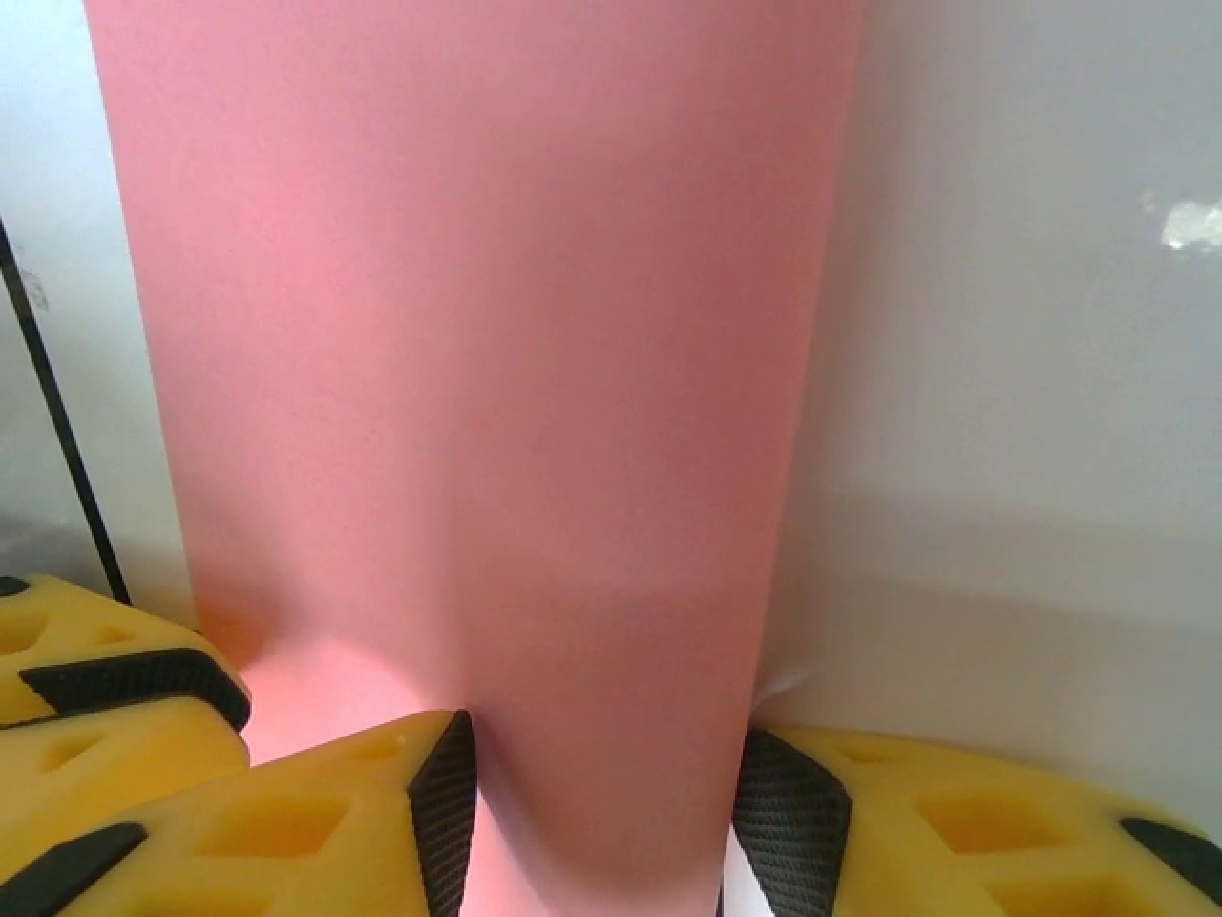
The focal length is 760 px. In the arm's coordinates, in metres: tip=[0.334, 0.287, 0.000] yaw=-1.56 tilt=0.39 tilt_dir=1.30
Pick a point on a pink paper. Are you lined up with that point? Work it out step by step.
Pink paper: pixel (478, 258)
Spot straight below the gripper: (627, 745)
Gap right in the image ≈ -0.008 m
Gap up in the image ≈ 0.059 m
Image right, in the arm's axes = (cos(yaw), sin(yaw)) = (cos(-1.56), sin(-1.56)) = (0.011, -1.000)
Image up, in the arm's axes = (-sin(yaw), cos(yaw)) = (1.000, 0.011)
Move = gap right · image right + gap up · image up = -0.008 · (0.011, -1.000) + 0.059 · (1.000, 0.011) = (0.059, 0.009) m
Target = tip + move = (0.334, 0.287) + (0.059, 0.009) = (0.393, 0.296) m
Length of the move = √(0.059² + 0.009²) = 0.060 m
Lined up (within 0.02 m)? 0.060 ≥ 0.02, so no
